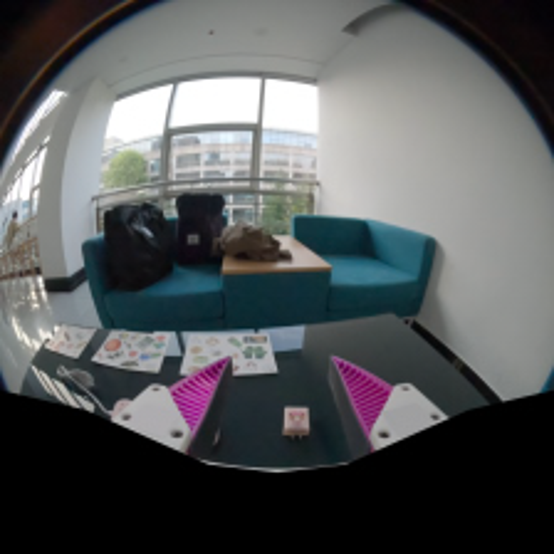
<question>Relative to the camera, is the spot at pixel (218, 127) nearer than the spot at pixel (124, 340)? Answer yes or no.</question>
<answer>No</answer>
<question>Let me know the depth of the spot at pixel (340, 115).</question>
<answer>The spot at pixel (340, 115) sits about 185cm away.</answer>
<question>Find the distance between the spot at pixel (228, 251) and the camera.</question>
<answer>It's roughly 93cm from the lens.</answer>
